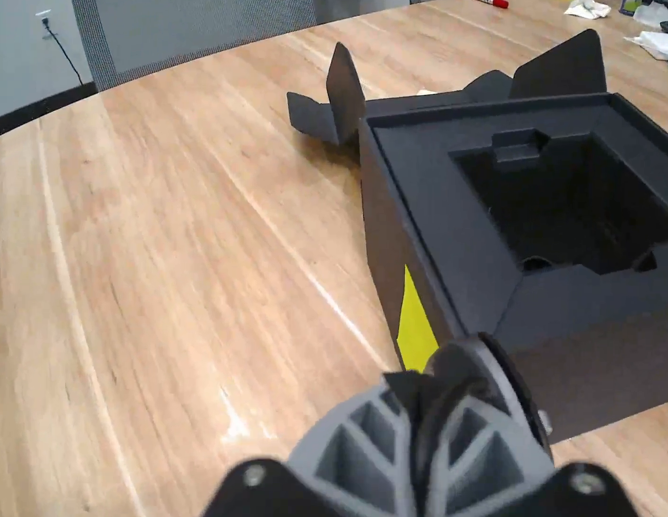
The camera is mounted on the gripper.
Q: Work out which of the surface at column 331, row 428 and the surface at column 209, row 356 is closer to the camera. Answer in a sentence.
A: Of the surface at column 331, row 428 and the surface at column 209, row 356, the one in front from the camera's view is the surface at column 331, row 428.
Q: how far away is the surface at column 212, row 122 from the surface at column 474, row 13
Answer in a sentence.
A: The distance of the surface at column 474, row 13 from the surface at column 212, row 122 is about 66.5 cm.
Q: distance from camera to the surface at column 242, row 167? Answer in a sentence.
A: Looking through the camera, the surface at column 242, row 167 is about 57.0 cm away.
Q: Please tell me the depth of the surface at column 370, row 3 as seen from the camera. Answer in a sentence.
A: In camera coordinates, the surface at column 370, row 3 has a depth of 228.7 cm.
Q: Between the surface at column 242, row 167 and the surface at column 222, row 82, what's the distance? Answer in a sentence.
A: The real-world distance between the surface at column 242, row 167 and the surface at column 222, row 82 is approximately 25.5 cm.
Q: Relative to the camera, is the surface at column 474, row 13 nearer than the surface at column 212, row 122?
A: no
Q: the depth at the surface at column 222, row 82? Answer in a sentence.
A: From where the picture was taken, the surface at column 222, row 82 is about 74.7 cm away.
